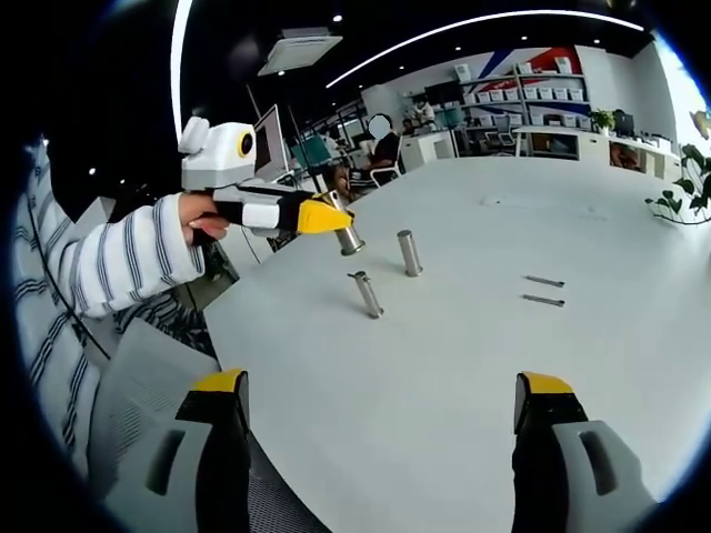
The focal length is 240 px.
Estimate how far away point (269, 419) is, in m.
0.200
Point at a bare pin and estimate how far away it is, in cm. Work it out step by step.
Location: (410, 251)
Edge pixels: (404, 229), (414, 275)
Size in the image = sqrt((414 - 404)^2 + (275 - 229)^2) = 47 px
True size ≈ 6.7 cm
Depth = focal length * true size / size in the image = 240 * 6.7 / 47 = 34.2 cm
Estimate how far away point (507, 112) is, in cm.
340.3
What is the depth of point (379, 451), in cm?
15.0
